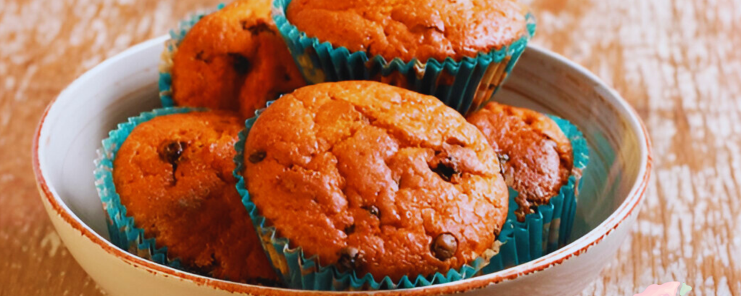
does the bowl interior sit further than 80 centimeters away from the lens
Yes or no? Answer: no
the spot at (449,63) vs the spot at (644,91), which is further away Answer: spot at (644,91)
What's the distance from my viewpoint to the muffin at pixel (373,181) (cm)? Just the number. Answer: 26.8
